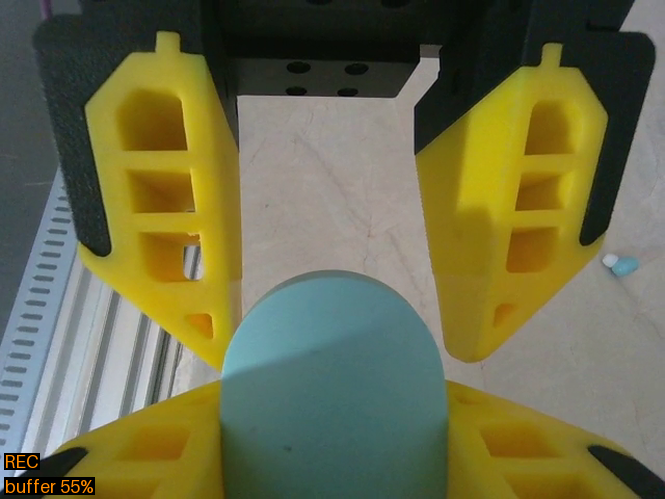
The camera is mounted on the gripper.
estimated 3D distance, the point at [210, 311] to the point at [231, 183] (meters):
0.026
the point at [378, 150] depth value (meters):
0.398
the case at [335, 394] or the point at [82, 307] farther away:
point at [82, 307]
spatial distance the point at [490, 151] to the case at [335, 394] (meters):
0.054
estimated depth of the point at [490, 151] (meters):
0.078
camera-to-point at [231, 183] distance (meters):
0.083
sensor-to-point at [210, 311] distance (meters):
0.077
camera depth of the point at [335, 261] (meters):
0.365
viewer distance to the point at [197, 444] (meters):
0.064
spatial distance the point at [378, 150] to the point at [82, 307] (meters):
0.302
